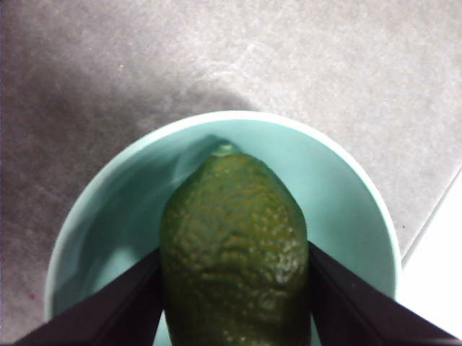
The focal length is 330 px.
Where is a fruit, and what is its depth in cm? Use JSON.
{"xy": [234, 244], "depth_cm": 8.4}
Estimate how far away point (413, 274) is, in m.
0.196
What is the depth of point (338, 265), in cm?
10.0
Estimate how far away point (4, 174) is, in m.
0.144
